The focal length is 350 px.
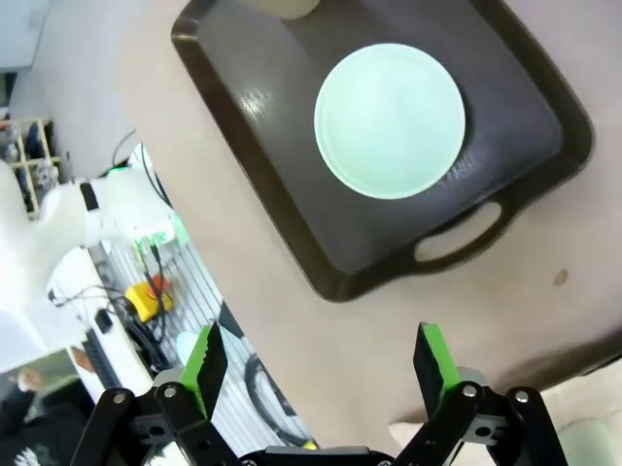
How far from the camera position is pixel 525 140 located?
0.791 ft

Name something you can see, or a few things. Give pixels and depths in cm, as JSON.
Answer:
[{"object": "mint-green bowl", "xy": [391, 121], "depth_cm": 24.0}]

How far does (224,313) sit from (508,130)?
0.556 m

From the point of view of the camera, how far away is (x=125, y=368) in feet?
2.705

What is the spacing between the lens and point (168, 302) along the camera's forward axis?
72.4 centimetres

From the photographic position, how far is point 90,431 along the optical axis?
82mm

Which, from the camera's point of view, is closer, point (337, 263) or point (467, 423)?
point (467, 423)

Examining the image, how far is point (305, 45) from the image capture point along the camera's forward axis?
0.311m

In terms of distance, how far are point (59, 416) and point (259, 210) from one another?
157.8 centimetres

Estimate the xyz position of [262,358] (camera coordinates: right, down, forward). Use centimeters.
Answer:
(-6.9, 15.3, 43.5)

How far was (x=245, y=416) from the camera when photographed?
0.708 m

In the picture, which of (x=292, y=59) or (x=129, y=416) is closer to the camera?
(x=129, y=416)

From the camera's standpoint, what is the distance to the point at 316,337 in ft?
1.263

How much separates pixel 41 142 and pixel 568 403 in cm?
348.4

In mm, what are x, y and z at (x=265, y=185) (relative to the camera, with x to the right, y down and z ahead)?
(-51, -55, 351)

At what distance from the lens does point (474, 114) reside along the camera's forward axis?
257 mm

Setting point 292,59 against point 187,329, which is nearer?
point 292,59

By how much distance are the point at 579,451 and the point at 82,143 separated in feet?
9.500
